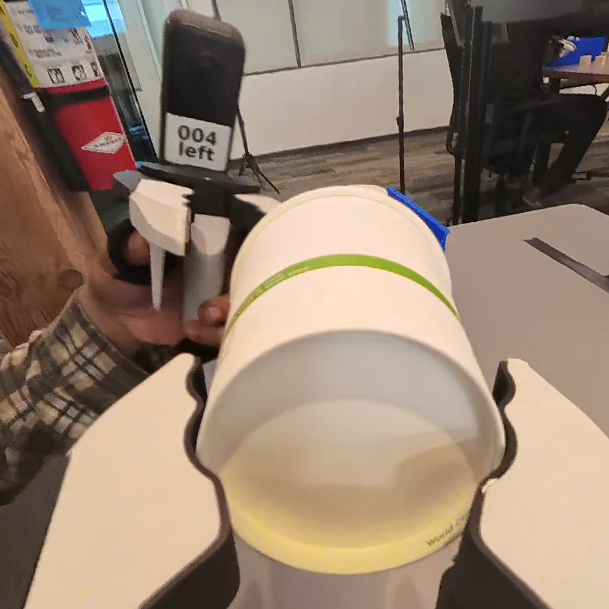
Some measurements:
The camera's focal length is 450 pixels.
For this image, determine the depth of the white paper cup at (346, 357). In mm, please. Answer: 80 millimeters
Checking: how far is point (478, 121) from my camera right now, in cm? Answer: 132.6 centimeters
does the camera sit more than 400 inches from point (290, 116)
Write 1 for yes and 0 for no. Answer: 0
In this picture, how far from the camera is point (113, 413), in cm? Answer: 10.1 centimeters
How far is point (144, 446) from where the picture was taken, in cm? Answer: 8.9 centimeters
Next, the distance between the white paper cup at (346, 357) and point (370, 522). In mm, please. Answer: 41 millimeters
